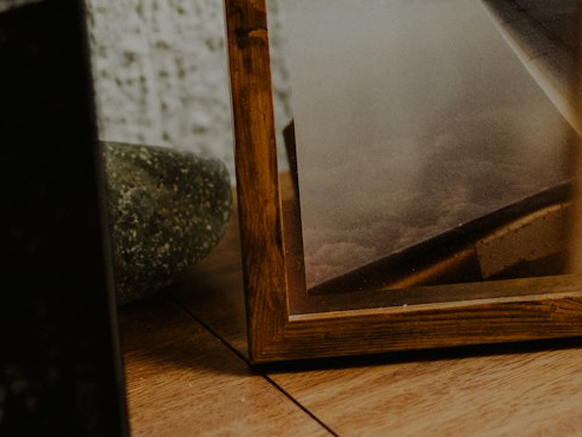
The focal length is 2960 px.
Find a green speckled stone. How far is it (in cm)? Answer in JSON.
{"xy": [160, 213], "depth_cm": 115.3}
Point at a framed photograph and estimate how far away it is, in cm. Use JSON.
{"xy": [462, 35], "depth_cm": 110.1}
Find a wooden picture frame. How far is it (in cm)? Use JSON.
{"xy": [255, 83], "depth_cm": 110.0}
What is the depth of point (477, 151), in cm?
110.7
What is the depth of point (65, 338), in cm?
99.6
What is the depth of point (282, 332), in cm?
111.0
